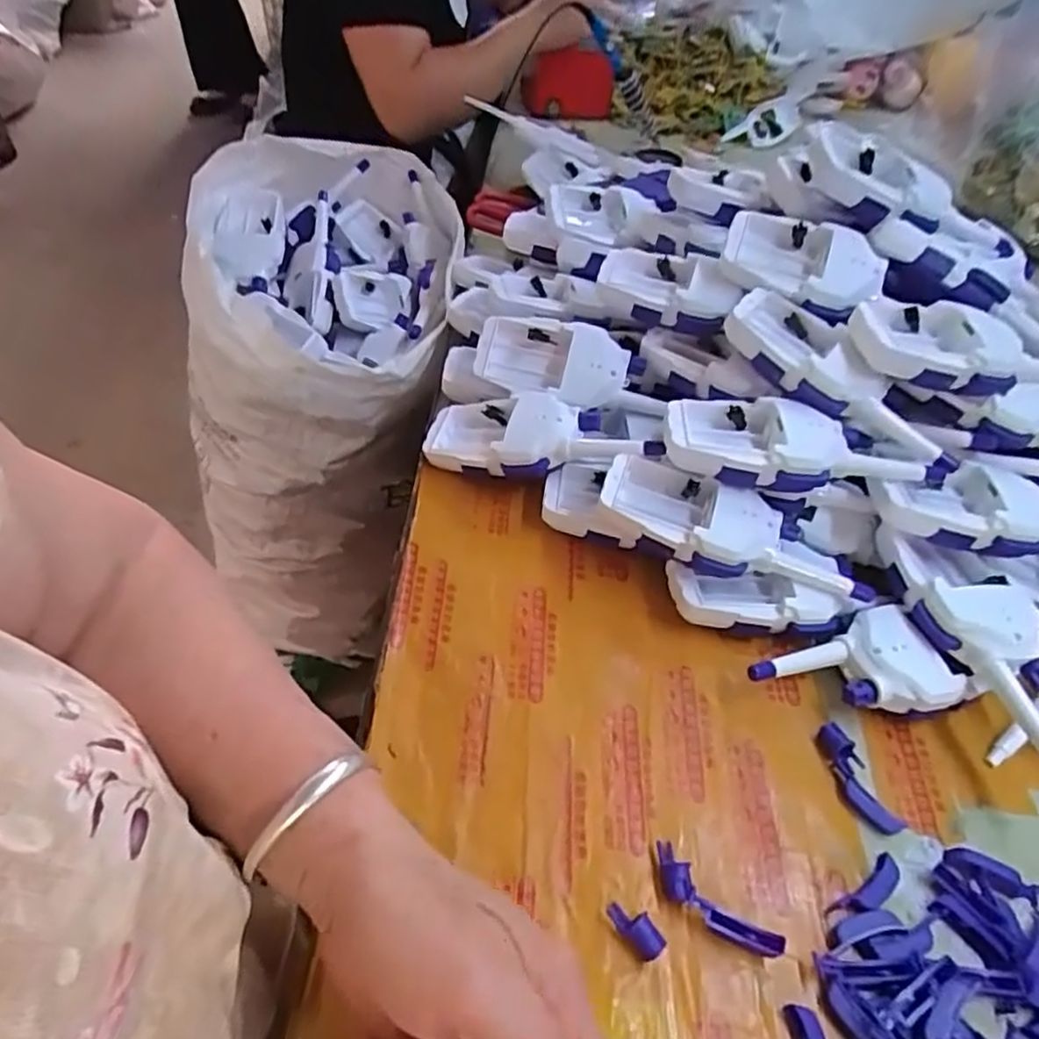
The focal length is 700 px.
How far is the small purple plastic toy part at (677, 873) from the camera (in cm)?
33.2
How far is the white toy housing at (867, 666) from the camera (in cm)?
39.7
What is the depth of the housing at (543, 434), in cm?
48.3
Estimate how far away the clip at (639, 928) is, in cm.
31.4
